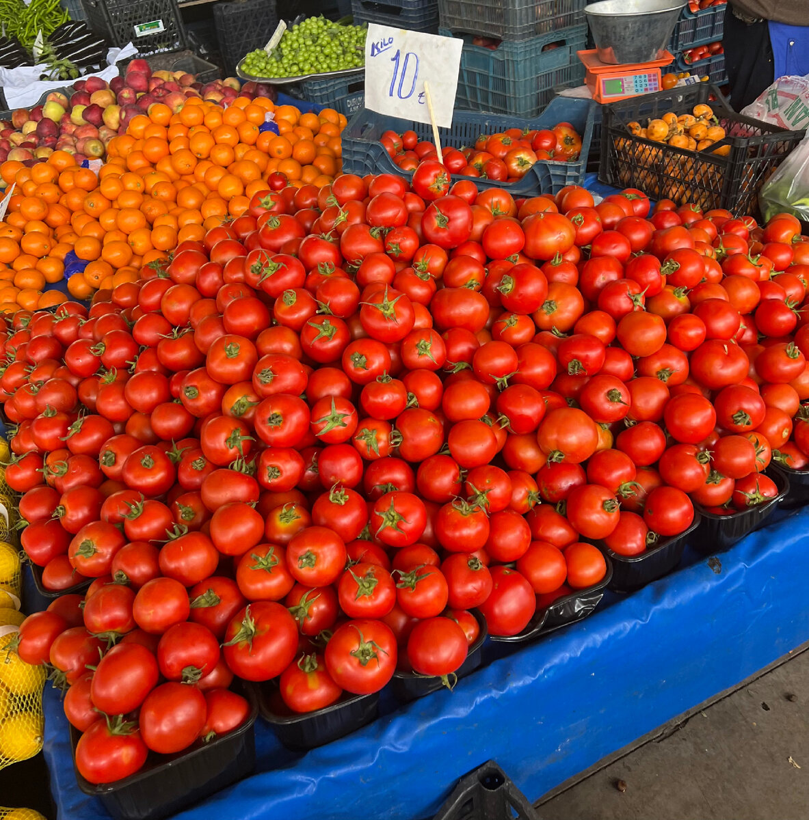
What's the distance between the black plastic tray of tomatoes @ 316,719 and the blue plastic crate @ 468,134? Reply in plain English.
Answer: Measured point to point, the black plastic tray of tomatoes @ 316,719 and the blue plastic crate @ 468,134 are 126cm apart.
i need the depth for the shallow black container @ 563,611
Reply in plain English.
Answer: The distance between the lens and the shallow black container @ 563,611 is 109cm.
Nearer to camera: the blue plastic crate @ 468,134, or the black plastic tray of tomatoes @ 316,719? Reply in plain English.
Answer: Weighing the blue plastic crate @ 468,134 against the black plastic tray of tomatoes @ 316,719 for camera distance, the nearer is the black plastic tray of tomatoes.
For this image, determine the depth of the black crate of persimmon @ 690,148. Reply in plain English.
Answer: From the viewpoint of this photo, the black crate of persimmon @ 690,148 is 168cm away.
